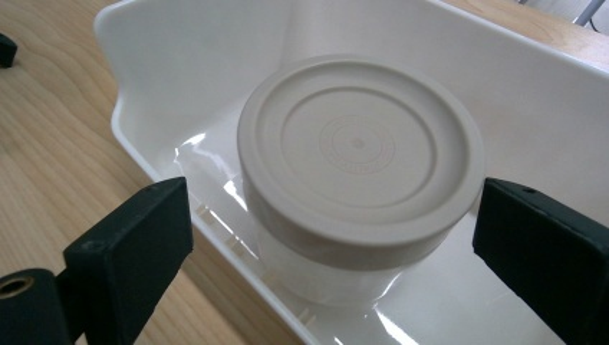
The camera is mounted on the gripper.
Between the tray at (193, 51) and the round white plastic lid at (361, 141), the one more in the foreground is the round white plastic lid.
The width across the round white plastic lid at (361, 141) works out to 7.5 cm.
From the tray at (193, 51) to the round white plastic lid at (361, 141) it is 12.2 cm.
